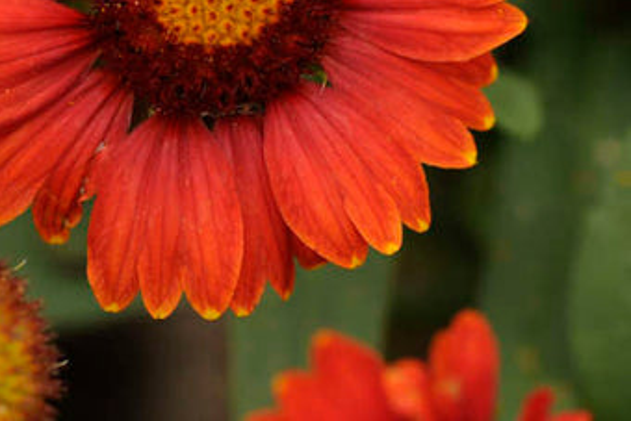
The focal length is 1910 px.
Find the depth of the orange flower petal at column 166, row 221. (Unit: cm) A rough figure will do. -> Somewhere near 22 centimetres.
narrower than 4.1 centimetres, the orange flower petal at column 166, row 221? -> yes
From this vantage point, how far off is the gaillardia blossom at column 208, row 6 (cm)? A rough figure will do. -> Close to 23 centimetres.
